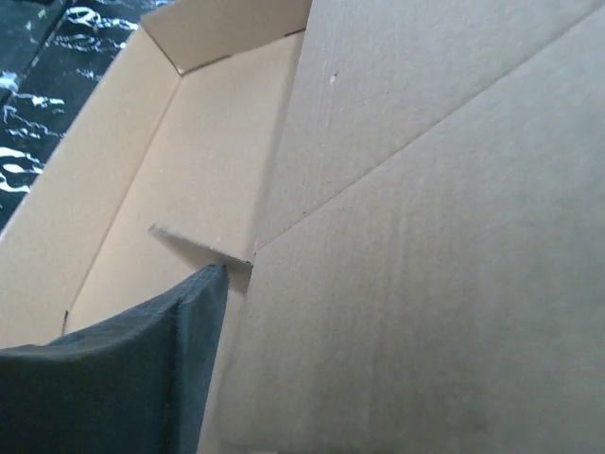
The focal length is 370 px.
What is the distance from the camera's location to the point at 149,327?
8.5 cm

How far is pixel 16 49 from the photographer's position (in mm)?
370

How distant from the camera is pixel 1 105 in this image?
0.33 m

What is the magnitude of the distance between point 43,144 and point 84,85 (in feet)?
0.25

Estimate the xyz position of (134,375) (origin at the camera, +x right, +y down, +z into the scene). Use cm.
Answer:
(-3.5, 3.0, 7.7)

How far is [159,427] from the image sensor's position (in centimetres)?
9.0

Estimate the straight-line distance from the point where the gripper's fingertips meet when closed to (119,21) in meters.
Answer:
0.41

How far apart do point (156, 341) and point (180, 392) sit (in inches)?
0.99

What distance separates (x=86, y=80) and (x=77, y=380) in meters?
0.39

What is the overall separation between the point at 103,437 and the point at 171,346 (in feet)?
0.10

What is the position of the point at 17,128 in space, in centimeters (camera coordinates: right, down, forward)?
(-25.1, -9.0, 32.2)

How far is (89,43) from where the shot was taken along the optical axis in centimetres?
38.6

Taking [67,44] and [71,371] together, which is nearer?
[71,371]

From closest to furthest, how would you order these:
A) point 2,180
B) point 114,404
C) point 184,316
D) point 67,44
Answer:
1. point 114,404
2. point 184,316
3. point 2,180
4. point 67,44

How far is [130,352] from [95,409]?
0.01m

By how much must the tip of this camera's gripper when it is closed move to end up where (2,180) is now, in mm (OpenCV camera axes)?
(-234, -57, 147)

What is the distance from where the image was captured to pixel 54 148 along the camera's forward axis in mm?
317

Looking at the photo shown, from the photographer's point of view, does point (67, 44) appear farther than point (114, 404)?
Yes

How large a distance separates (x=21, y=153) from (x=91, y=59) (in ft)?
0.43

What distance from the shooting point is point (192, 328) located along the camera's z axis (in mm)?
116

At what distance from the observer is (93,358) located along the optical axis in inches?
2.42

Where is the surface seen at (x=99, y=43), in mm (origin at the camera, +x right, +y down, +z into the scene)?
(-215, -198, 389)

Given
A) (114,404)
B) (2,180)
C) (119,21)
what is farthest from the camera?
(119,21)

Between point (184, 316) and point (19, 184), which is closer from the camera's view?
point (184, 316)

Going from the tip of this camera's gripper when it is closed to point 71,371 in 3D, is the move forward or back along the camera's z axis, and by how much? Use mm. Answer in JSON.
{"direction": "back", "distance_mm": 94}

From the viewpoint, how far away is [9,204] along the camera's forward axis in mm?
288
